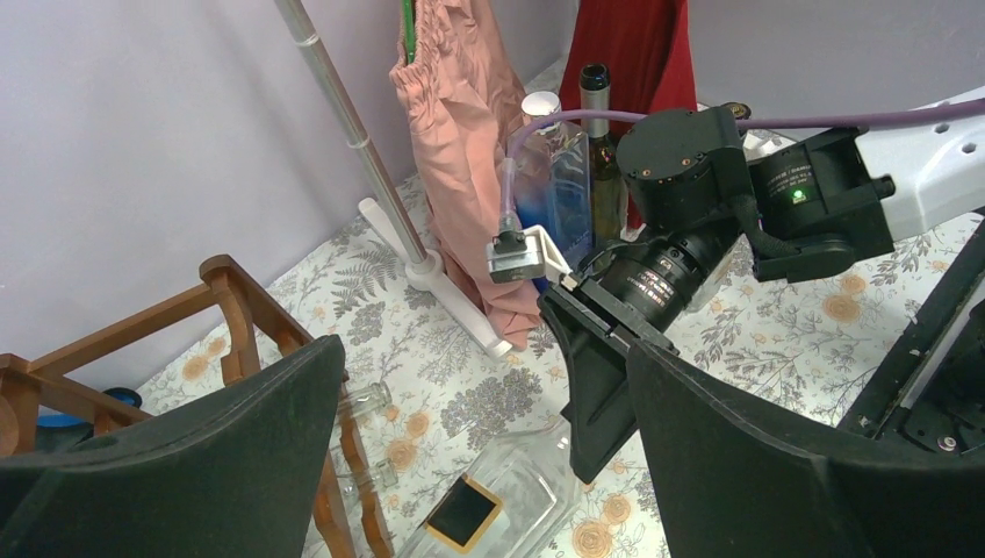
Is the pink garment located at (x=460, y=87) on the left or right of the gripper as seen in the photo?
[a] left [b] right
[a]
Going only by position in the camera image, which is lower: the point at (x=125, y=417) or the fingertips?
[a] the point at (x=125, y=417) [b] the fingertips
[a]
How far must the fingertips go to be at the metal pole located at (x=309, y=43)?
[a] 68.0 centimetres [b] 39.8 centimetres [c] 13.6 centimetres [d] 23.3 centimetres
[b]
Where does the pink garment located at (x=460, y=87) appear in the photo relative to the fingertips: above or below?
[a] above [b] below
[a]
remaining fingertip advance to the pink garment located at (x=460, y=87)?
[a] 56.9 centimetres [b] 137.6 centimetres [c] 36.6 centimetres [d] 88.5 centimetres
[c]
